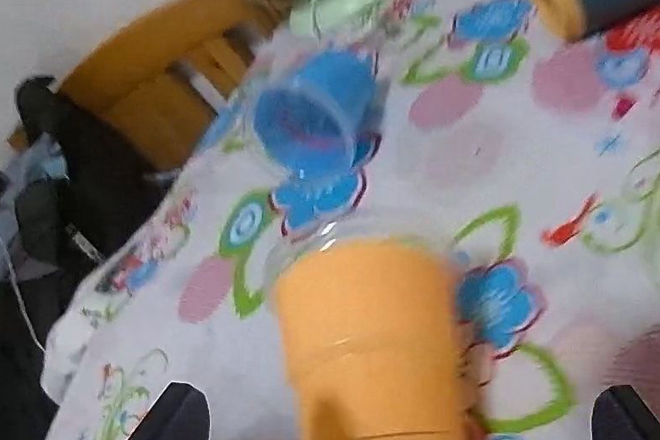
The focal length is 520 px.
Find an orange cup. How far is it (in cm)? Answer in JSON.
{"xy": [363, 309], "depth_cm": 16.2}
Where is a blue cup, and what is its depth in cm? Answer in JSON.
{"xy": [287, 128], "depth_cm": 34.7}
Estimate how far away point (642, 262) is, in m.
0.185
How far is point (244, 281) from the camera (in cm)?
31.4
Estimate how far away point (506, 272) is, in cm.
21.7
